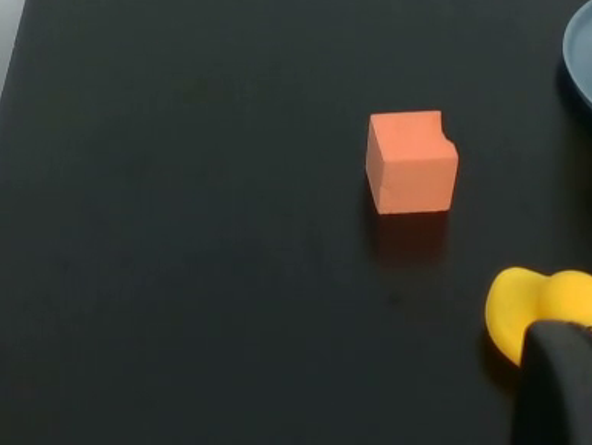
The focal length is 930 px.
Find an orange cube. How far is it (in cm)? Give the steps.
Position in the image: (411, 162)
Edge pixels: (409, 113), (414, 212)
Size in pixels = sqrt((414 - 409)**2 + (212 - 113)**2) = 99 px
Actual size ~ 4.9 cm
Distance from the camera = focal length * actual size / size in pixels = 930 * 4.9 / 99 = 46.0 cm
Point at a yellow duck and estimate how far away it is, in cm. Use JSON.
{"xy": [525, 297], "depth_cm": 39.4}
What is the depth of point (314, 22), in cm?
59.1
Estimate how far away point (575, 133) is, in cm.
50.7
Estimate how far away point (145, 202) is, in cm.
46.6
